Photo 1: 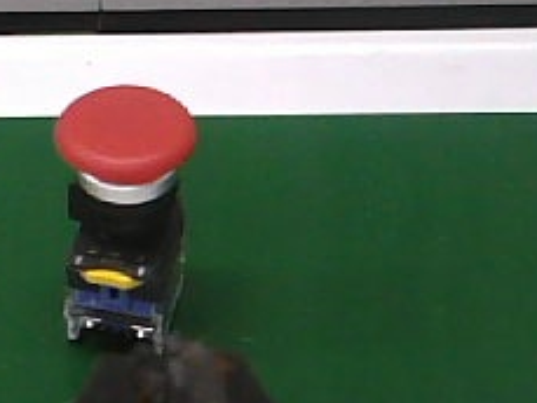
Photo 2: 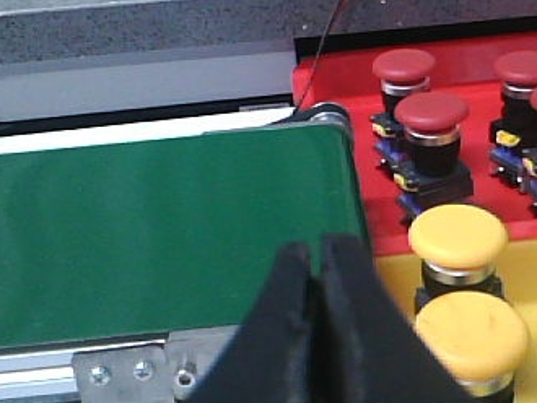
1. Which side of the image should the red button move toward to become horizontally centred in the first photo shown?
Right.
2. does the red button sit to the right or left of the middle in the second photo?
Right.
